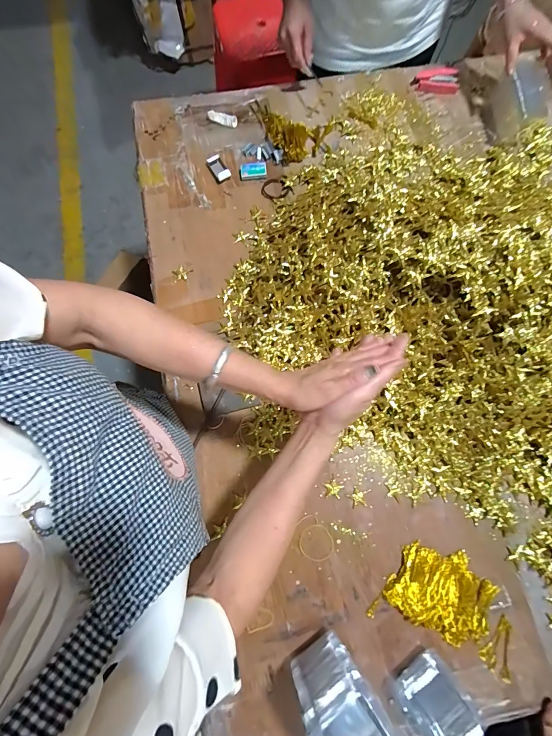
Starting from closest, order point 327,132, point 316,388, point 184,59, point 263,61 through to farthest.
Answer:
point 316,388, point 327,132, point 263,61, point 184,59

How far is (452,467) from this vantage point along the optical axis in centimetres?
56.1

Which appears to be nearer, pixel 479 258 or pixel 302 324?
pixel 479 258

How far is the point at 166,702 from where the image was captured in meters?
0.211

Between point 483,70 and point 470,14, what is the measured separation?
1.721 meters

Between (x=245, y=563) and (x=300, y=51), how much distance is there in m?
0.911

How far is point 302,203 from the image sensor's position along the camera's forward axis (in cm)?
63.8

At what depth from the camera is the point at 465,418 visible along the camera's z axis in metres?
0.548

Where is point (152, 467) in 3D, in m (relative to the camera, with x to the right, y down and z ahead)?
(-0.099, 0.080, 0.268)

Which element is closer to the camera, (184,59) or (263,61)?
(263,61)

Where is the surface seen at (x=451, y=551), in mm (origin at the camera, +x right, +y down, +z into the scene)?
(284, 297, 541)

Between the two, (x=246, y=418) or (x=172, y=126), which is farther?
(x=172, y=126)

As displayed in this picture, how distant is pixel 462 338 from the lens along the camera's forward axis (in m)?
0.513

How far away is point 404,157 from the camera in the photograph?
27.56 inches

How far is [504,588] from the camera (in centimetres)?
53.1

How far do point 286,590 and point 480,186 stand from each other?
0.819 meters

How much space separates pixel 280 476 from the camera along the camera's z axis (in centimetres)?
36.9

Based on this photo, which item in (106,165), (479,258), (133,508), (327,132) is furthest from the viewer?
(106,165)

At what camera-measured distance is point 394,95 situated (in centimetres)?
74.2

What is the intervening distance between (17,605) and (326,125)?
884mm

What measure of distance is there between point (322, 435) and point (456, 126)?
0.786 meters

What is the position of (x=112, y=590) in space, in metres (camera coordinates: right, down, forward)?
(-0.096, 0.131, 0.196)

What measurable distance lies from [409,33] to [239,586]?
3.549 ft
